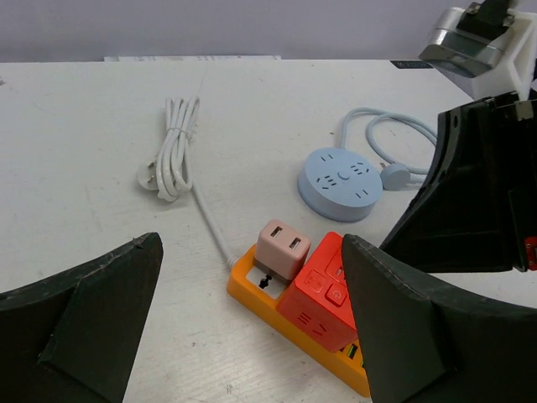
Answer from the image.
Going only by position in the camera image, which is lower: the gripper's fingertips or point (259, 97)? the gripper's fingertips
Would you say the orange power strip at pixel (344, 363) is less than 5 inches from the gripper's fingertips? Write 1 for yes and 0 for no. 0
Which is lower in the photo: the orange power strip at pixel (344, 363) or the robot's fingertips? the orange power strip at pixel (344, 363)
